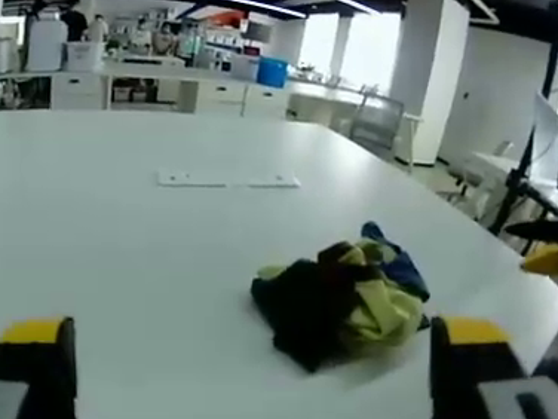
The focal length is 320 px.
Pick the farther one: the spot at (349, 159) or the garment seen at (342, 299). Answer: The spot at (349, 159)
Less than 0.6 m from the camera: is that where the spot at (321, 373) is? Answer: Yes
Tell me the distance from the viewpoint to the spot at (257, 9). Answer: 5.74 m
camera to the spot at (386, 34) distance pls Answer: 4.64 m
